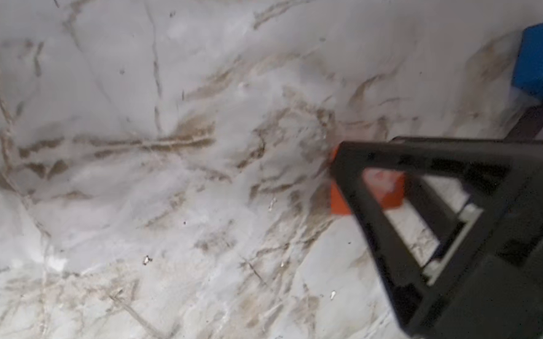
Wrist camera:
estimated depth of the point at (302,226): 20.6 centimetres
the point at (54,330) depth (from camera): 13.3 centimetres
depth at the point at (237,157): 18.4 centimetres
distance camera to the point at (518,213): 13.6 centimetres
